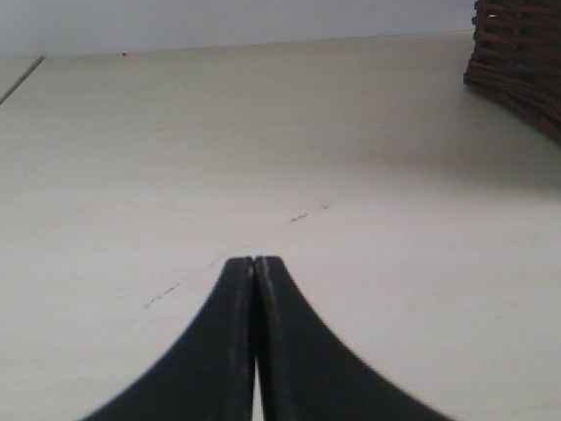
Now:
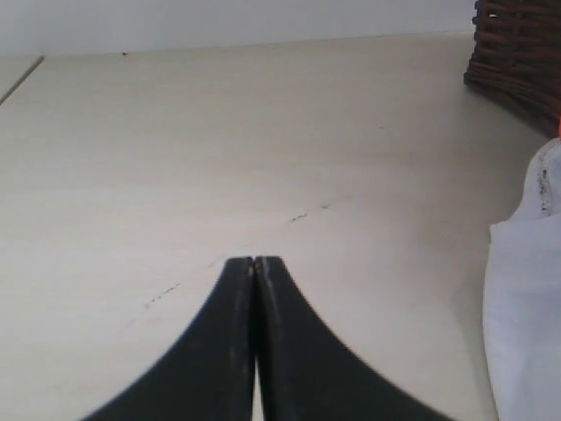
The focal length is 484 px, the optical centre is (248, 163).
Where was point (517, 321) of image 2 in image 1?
[518, 321]
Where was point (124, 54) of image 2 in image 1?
[124, 55]
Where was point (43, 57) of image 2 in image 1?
[43, 58]
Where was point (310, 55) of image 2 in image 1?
[309, 56]
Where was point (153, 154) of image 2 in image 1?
[153, 154]
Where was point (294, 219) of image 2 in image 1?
[294, 219]
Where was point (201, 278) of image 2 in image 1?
[201, 278]
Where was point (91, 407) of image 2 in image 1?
[91, 408]
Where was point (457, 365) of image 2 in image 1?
[459, 365]
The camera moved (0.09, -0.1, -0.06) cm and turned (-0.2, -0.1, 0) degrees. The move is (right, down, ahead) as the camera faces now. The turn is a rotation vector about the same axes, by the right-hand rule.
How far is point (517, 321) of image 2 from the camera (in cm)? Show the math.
Match in image 1: (518, 321)
Lens distortion: small
Corrected for the turn = (518, 321) rotated by (0.2, 0.1, 0) degrees = (519, 319)
Shift in x = 519 − 517 = 2 px, too small to triangulate
Depth ≈ 28.4 cm
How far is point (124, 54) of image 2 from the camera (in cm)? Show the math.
Match in image 1: (124, 55)
Lens distortion: small
Corrected for the turn = (124, 55) rotated by (0.2, 0.1, 0) degrees = (125, 53)
Shift in x = 125 − 124 = 1 px, too small to triangulate
Depth ≈ 65.5 cm
